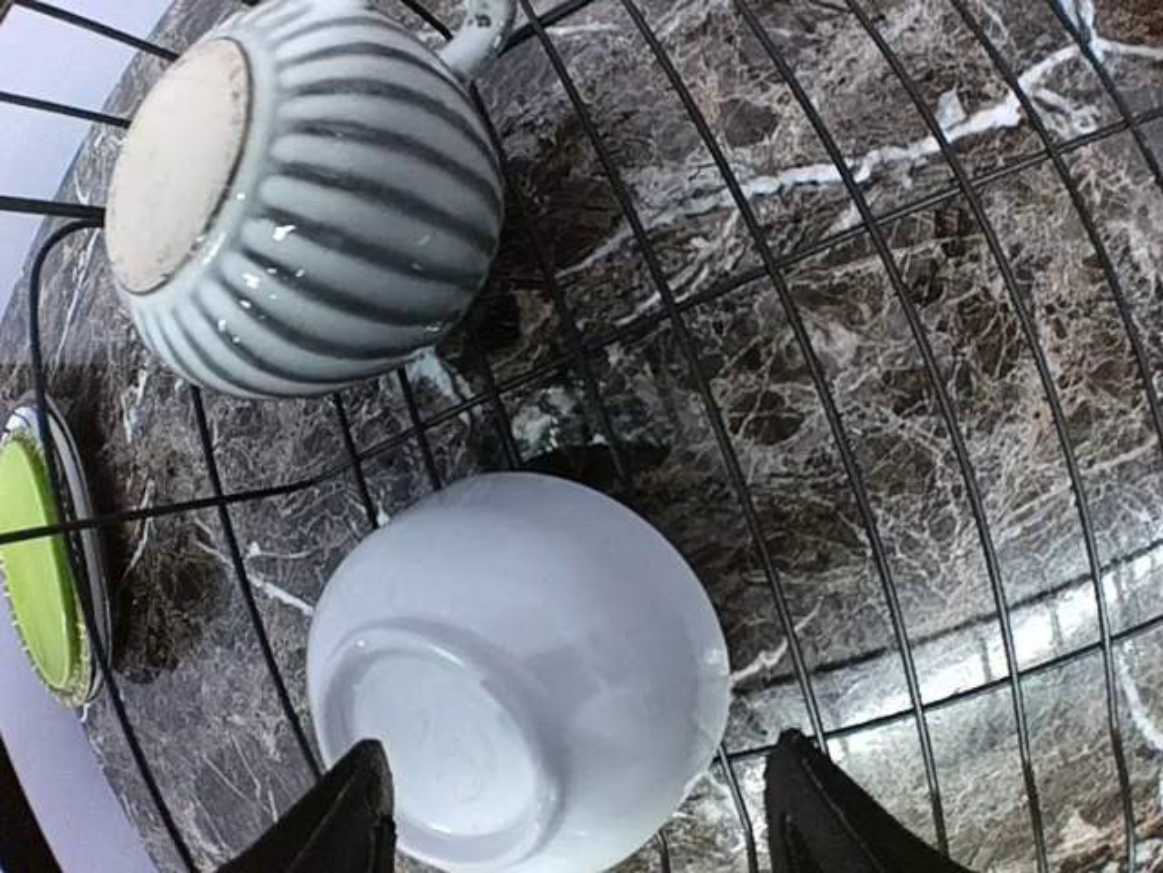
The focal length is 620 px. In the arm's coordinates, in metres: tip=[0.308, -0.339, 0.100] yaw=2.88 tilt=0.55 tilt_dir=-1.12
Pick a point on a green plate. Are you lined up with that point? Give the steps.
Green plate: pixel (39, 577)
Where the gripper would land: (618, 721)
Offset right in the image ≈ -0.359 m
Offset up in the image ≈ -0.024 m (measured parallel to the ground, though from here the point appears above the landing spot)
Image right, in the arm's axes = (cos(yaw), sin(yaw)) = (cos(2.88), sin(2.88)) = (-0.966, 0.259)
Image up, in the arm's axes = (-sin(yaw), cos(yaw)) = (-0.259, -0.966)
Move = offset right × image right + offset up × image up = -0.359 × (-0.966, 0.259) + (-0.024) × (-0.259, -0.966) = (0.353, -0.070) m
Target = tip + move = (0.308, -0.339) + (0.353, -0.070) = (0.661, -0.409) m
Distance to move = √(0.353² + (-0.070)²) = 0.360 m
Lined up (within 0.02 m)? 0.360 ≥ 0.02, so no
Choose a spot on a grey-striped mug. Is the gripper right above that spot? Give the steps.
Grey-striped mug: pixel (304, 210)
Where the gripper would land: (618, 721)
Offset right in the image ≈ -0.047 m
Offset up in the image ≈ 0.096 m
Image right, in the arm's axes = (cos(yaw), sin(yaw)) = (cos(2.88), sin(2.88)) = (-0.966, 0.259)
Image up, in the arm's axes = (-sin(yaw), cos(yaw)) = (-0.259, -0.966)
Move = offset right × image right + offset up × image up = -0.047 × (-0.966, 0.259) + 0.096 × (-0.259, -0.966) = (0.021, -0.105) m
Target = tip + move = (0.308, -0.339) + (0.021, -0.105) = (0.329, -0.444) m
Distance to move = √(0.021² + (-0.105)²) = 0.107 m
Lined up (within 0.02 m)? 0.107 ≥ 0.02, so no
